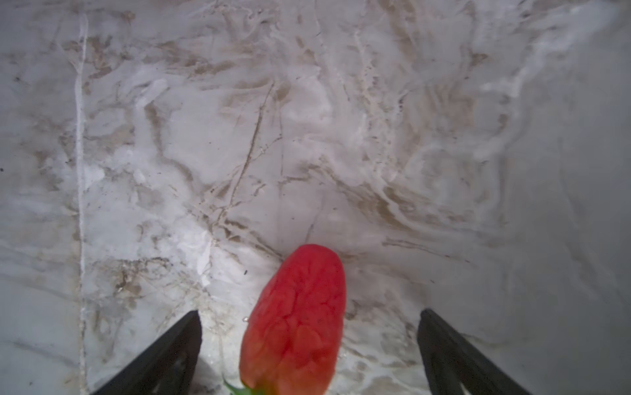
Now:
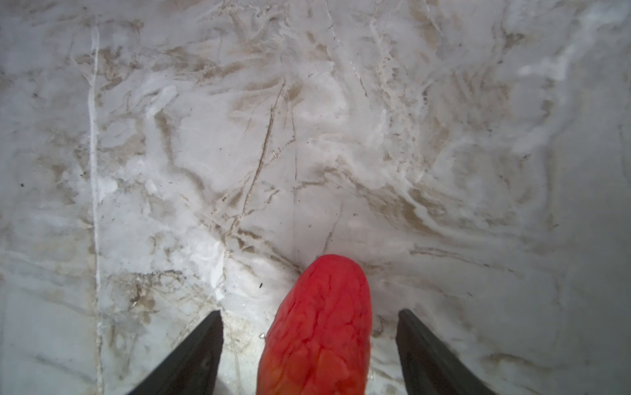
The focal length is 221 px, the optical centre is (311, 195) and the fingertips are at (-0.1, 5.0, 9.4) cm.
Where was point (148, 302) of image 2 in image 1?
[133, 288]
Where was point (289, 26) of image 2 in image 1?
[279, 30]
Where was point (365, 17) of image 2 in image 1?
[350, 28]
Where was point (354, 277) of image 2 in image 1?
[331, 264]
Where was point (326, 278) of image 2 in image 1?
[306, 264]
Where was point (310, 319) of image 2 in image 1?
[290, 299]
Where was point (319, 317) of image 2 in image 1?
[298, 297]
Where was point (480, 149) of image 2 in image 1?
[446, 154]
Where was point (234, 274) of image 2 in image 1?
[220, 261]
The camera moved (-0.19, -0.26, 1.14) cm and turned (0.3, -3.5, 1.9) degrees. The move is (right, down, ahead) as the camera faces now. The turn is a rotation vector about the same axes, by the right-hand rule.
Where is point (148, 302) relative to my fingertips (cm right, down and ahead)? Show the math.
Match in image 1: (133, 288)
Lens distortion: small
Corrected for the turn = (133, 288) rotated by (-0.3, 3.5, -1.9) degrees = (157, 291)
Parallax in y = 291 − 302 = -11 px
Pixels from centre = 291 − 195 = 96 px
Depth = (focal length × move down − pixels from centre × move ahead) ÷ parallax = (221 × (-0.26) − 96 × 1.14) ÷ (-11) = (-57.46 − 109.44) ÷ (-11) = -166.9 ÷ (-11) = 15.2 cm
Right of the camera ≈ -11.3 cm
Down from the camera ≈ 6.9 cm
From the fingertips = (right, down, depth) − fingertips = (-11.3, 6.9, 15.2) − (-0.1, 5.0, 9.4) = (-11.2, 1.9, 5.8) cm
Between the fingers? no
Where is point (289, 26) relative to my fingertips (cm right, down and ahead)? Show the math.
Match in image 1: (279, 30)
Lens distortion: small
Corrected for the turn = (279, 30) rotated by (-0.3, 3.5, -1.9) degrees = (287, 34)
Parallax in y = 34 − 26 = 8 px, too small to triangulate
Depth by eye ≈ 16.1 cm
Right of the camera ≈ -1.6 cm
Down from the camera ≈ -11.5 cm
From the fingertips = (right, down, depth) − fingertips = (-1.6, -11.5, 16.1) − (-0.1, 5.0, 9.4) = (-1.5, -16.5, 6.7) cm
Between the fingers? no
